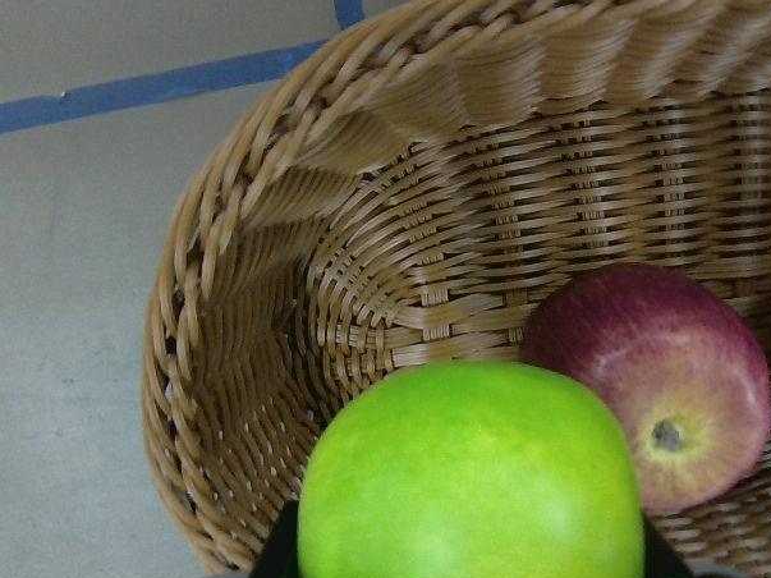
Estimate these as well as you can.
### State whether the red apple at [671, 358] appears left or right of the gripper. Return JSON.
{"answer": "right"}

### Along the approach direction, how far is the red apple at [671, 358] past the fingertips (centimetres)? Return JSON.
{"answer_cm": 1.9}

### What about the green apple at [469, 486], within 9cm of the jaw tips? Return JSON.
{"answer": true}

